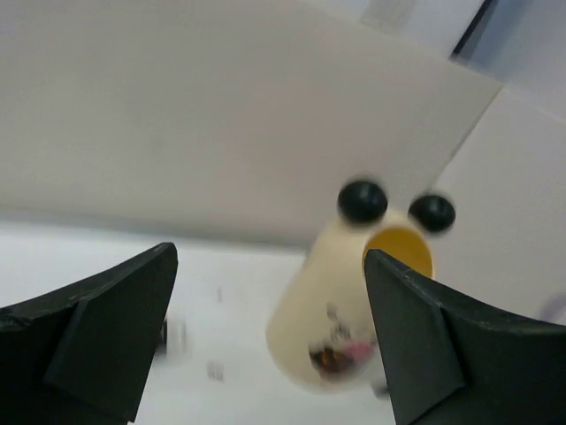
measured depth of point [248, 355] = 62.4 centimetres
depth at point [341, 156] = 81.5 centimetres
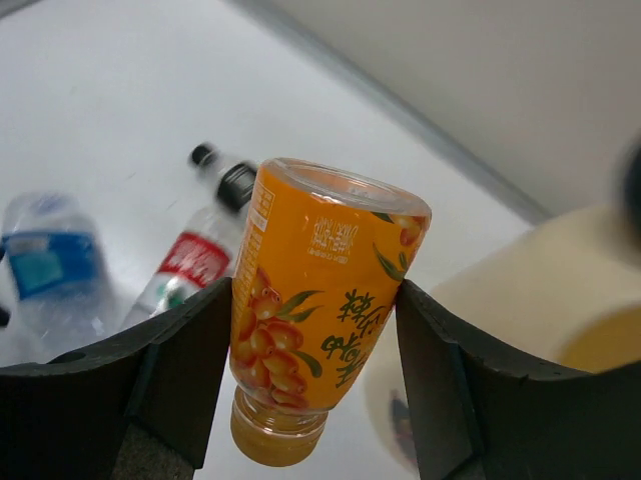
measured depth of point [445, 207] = 55.6 centimetres
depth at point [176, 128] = 52.0 centimetres
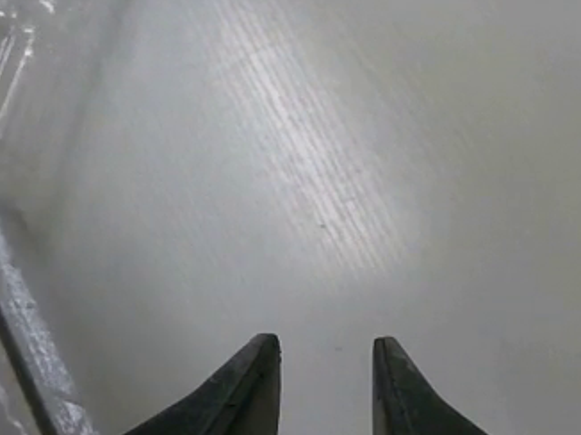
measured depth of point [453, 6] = 36.1 centimetres
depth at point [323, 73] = 36.0 centimetres
